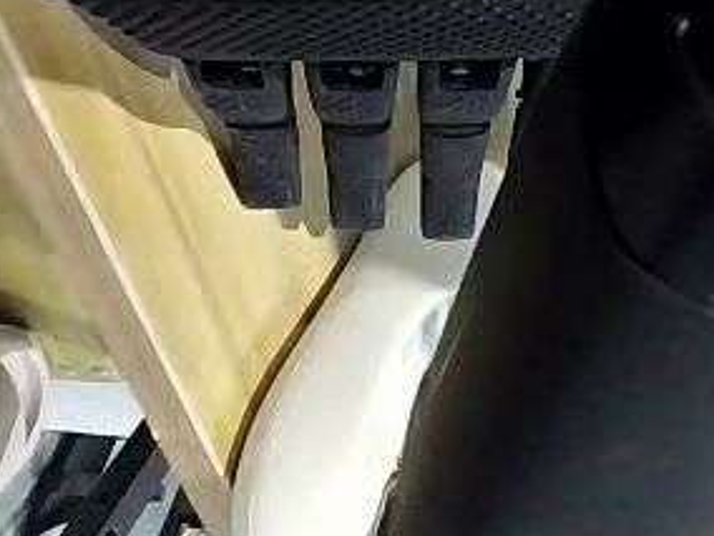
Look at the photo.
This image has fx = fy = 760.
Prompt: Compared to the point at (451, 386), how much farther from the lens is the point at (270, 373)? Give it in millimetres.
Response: 139 mm

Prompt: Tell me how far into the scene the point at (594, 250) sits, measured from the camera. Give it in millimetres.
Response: 51 mm

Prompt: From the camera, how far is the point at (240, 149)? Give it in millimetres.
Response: 136 mm

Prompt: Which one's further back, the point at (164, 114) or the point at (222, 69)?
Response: the point at (164, 114)

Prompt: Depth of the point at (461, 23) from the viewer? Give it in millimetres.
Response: 72 mm

